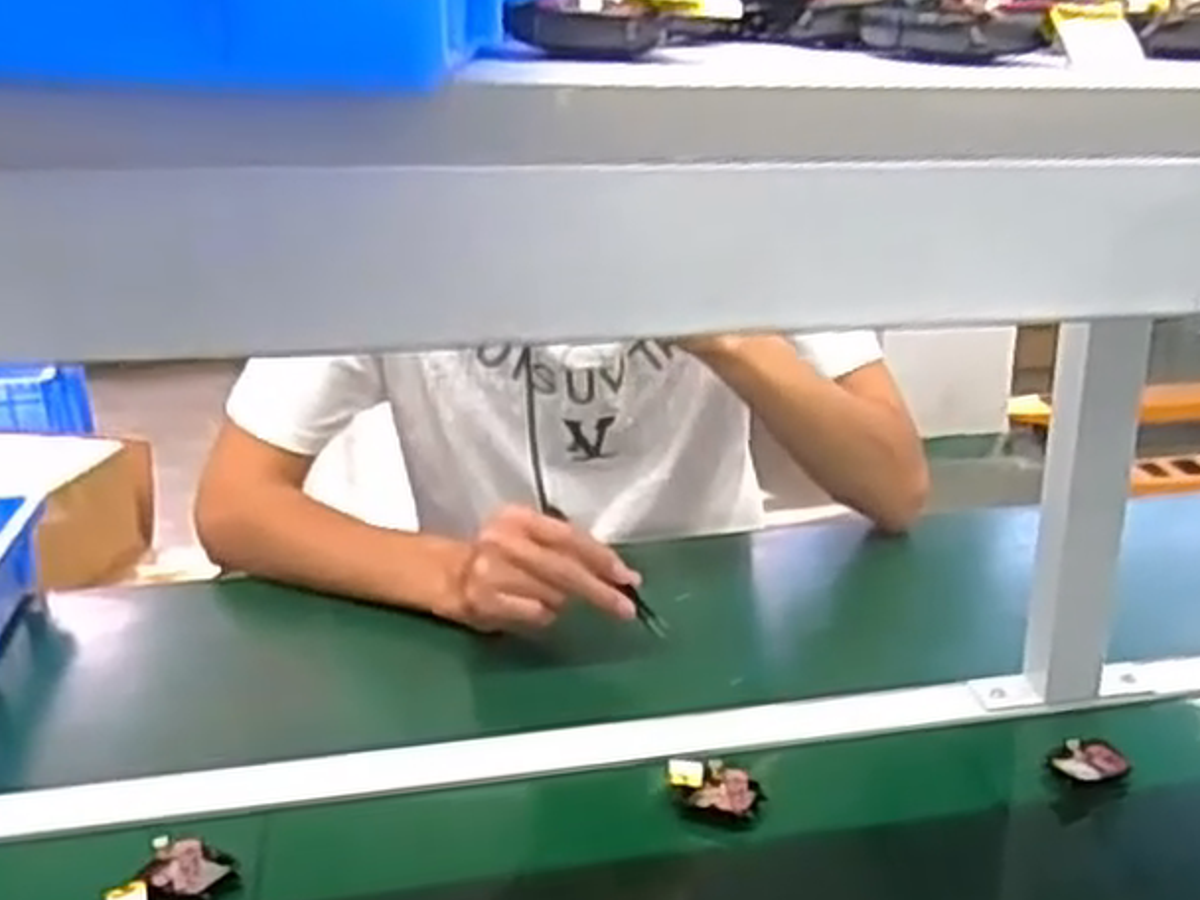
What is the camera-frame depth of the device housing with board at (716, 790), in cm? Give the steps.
Opposite edges: (667, 779), (765, 801)
Actual size parallel to the image plane ~ 5.9 cm
Apparent size = sqrt((765 - 667)**2 + (801 - 779)**2) = 100 px
Focal length ~ 1390 px
Distance = focal length * actual size / apparent size = 1390 * 5.9 / 100 = 82.0 cm
